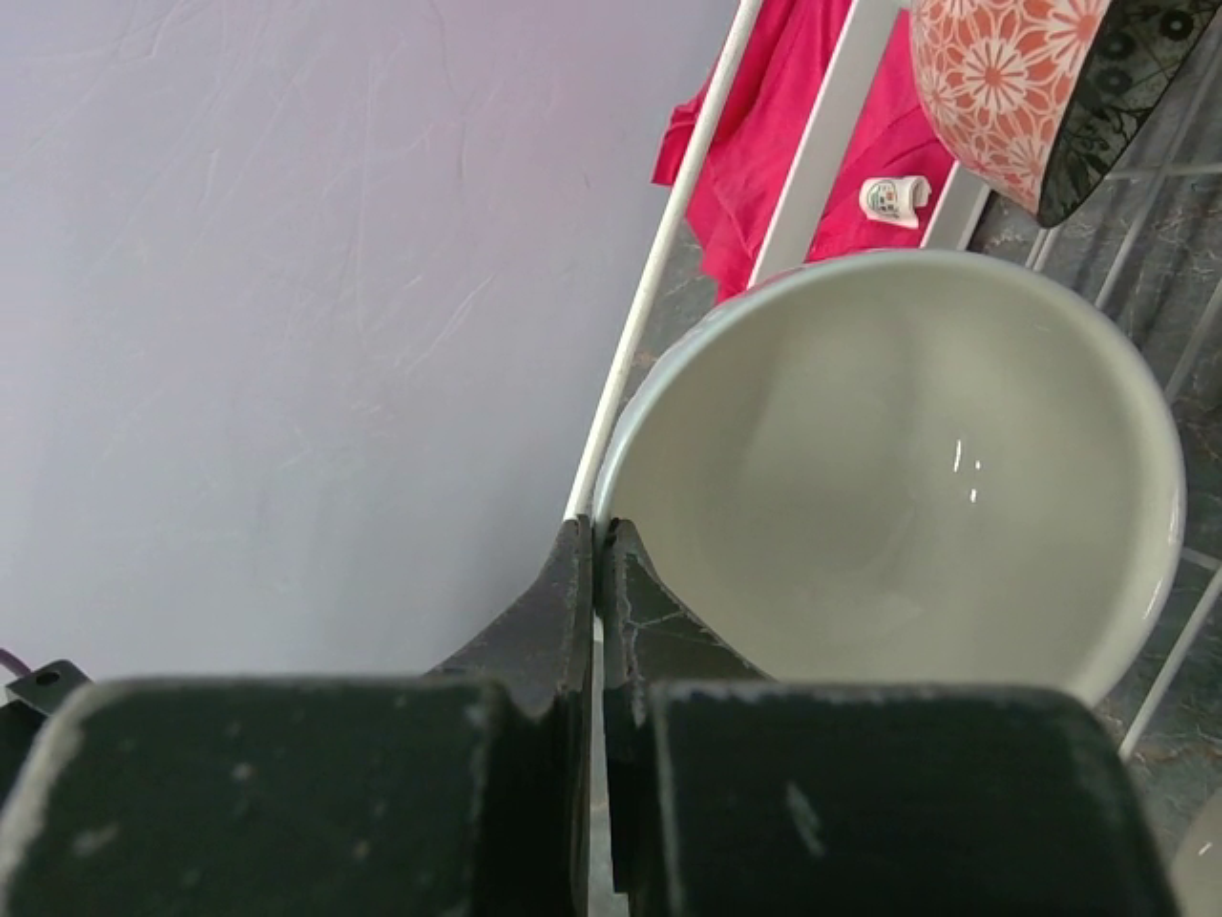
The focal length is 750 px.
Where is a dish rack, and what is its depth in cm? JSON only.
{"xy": [1135, 253], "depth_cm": 22.3}
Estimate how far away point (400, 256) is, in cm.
56.5
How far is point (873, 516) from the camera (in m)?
0.16
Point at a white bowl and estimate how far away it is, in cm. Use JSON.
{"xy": [902, 469], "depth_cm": 15.8}
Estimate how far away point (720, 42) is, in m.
0.56
